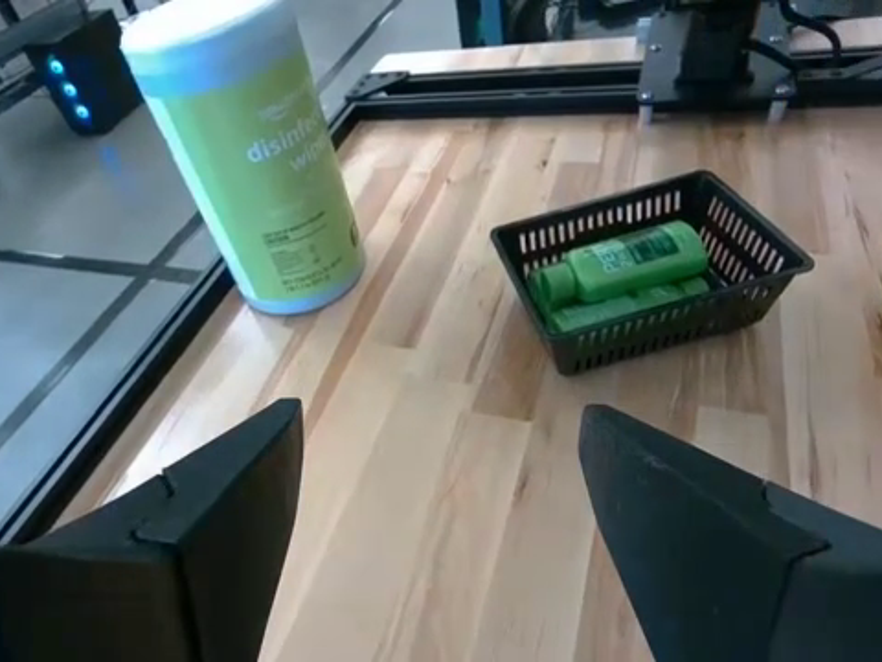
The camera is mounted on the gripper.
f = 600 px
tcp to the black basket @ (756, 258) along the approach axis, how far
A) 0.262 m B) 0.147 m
A
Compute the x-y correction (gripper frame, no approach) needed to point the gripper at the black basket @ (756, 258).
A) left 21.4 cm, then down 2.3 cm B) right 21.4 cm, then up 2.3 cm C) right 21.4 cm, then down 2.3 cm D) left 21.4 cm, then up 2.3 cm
C
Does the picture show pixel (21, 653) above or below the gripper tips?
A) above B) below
B
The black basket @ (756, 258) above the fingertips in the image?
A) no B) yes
B
